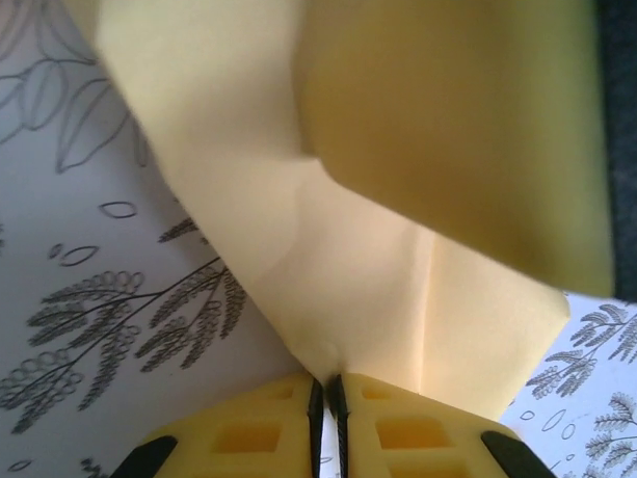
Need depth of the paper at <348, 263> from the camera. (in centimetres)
approximately 8.8 centimetres
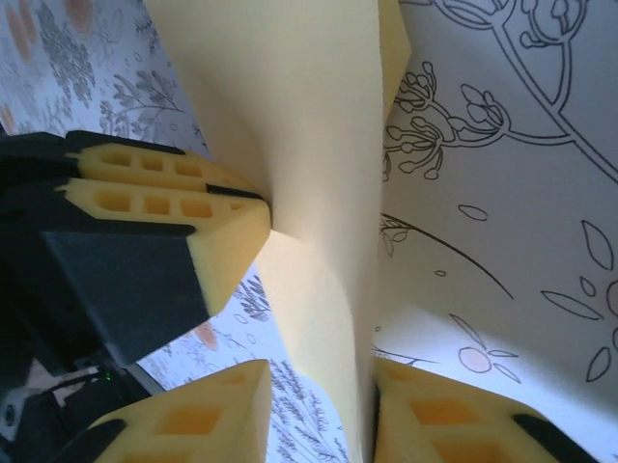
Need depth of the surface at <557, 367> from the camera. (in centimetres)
approximately 8.6 centimetres
